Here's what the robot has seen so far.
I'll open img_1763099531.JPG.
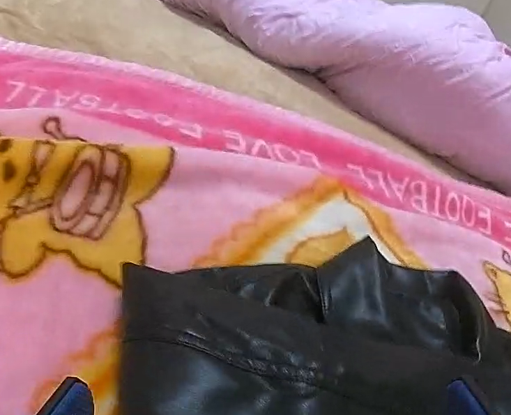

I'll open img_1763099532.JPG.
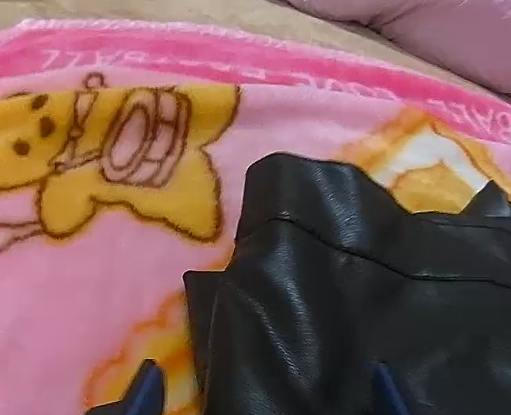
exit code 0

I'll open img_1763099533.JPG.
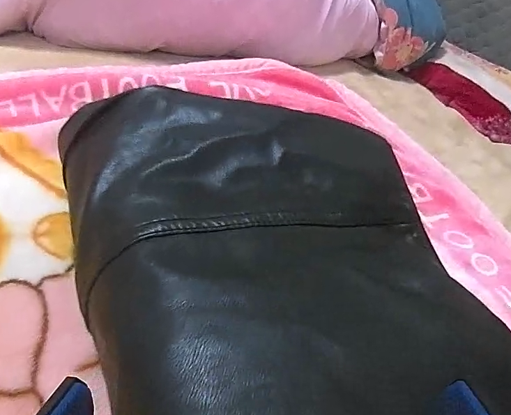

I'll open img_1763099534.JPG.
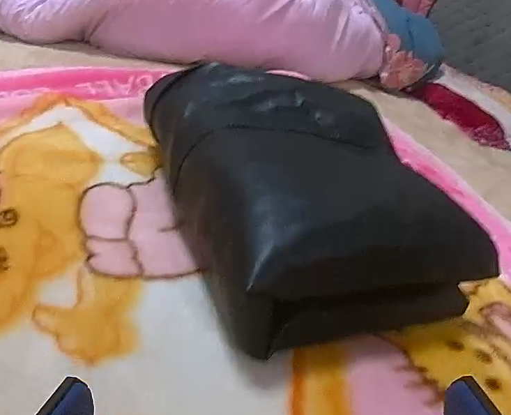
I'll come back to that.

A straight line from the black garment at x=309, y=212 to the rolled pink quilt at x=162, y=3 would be 71 centimetres long.
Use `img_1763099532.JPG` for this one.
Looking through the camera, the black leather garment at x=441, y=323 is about 15 centimetres away.
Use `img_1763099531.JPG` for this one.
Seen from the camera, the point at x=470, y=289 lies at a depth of 38 centimetres.
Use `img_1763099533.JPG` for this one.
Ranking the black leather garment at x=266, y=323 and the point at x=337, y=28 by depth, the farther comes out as the point at x=337, y=28.
